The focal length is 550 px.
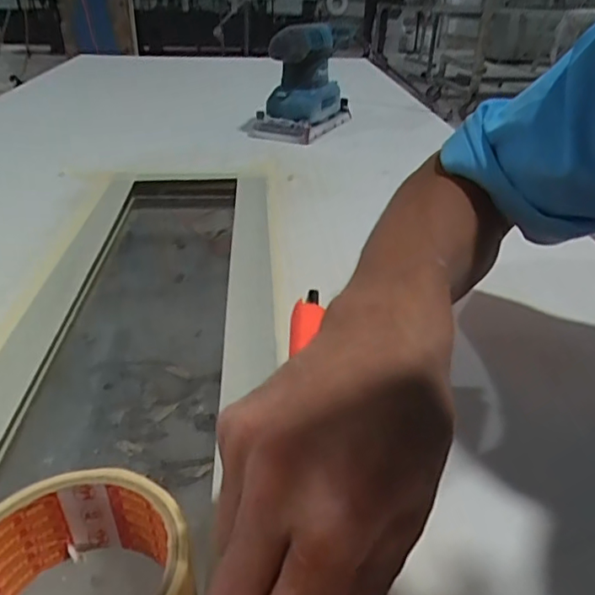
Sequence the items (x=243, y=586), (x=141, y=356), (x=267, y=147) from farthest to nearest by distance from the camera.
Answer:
1. (x=141, y=356)
2. (x=267, y=147)
3. (x=243, y=586)

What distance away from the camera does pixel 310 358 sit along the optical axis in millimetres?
210

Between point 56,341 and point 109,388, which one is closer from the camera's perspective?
point 56,341

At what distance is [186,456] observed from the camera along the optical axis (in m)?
1.461

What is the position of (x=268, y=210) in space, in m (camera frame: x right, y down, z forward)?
(-0.033, -0.098, 0.612)

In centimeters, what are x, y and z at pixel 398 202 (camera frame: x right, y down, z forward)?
(6.3, -5.9, 34.0)

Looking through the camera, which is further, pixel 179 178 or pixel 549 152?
pixel 179 178

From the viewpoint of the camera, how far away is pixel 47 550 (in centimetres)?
24.9

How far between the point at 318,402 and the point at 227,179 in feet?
1.791

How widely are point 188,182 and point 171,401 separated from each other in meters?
1.079

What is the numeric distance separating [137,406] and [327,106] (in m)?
1.029

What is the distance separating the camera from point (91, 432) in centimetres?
146.2

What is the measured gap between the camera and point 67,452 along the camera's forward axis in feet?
4.630

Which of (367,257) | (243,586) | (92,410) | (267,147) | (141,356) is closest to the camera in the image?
(243,586)

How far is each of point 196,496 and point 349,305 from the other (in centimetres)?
119.4

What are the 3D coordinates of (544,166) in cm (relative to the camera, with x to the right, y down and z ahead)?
(13.5, -7.2, 29.8)

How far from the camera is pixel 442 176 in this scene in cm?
33.6

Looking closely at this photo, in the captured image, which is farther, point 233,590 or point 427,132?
point 427,132

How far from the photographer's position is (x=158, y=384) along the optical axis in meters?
1.630

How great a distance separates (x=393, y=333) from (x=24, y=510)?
0.565 feet

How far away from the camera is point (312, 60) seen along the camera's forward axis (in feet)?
2.884

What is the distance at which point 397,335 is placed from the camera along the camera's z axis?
0.218 metres

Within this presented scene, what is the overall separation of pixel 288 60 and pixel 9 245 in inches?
20.94
